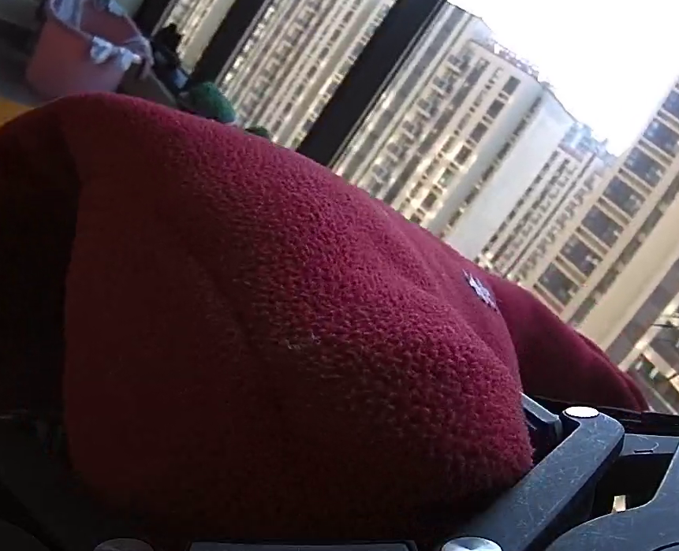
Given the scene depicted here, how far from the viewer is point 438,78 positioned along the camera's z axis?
4.618 ft

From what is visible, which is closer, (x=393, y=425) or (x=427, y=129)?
(x=393, y=425)

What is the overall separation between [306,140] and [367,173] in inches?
7.42

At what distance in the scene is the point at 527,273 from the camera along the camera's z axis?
4.076 feet

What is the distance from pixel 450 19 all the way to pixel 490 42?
13.9cm

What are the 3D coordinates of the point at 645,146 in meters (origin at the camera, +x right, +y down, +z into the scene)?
(0.644, -0.257, 1.093)

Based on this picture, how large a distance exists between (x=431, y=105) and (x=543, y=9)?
37.3 centimetres

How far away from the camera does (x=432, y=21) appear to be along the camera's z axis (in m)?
1.407

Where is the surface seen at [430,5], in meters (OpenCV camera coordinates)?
(0.241, -0.675, 1.370)

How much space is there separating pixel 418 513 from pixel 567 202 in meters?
1.231

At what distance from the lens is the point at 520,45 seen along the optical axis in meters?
1.273

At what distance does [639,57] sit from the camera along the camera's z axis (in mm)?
1098

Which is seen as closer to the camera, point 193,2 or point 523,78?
point 523,78

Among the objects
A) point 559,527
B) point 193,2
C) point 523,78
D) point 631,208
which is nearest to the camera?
point 559,527

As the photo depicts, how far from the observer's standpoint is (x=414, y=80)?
1448mm

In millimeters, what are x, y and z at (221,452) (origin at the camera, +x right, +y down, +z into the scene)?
(-16, 25, 78)

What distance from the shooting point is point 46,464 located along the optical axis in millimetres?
77

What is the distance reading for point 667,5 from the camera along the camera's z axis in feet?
3.446

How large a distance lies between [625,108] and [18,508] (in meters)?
1.297

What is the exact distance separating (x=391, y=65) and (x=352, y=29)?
26.7 cm

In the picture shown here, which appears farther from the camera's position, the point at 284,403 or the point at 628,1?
the point at 628,1

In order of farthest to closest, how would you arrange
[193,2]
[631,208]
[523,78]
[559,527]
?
1. [193,2]
2. [523,78]
3. [631,208]
4. [559,527]

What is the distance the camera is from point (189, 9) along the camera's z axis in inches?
86.30
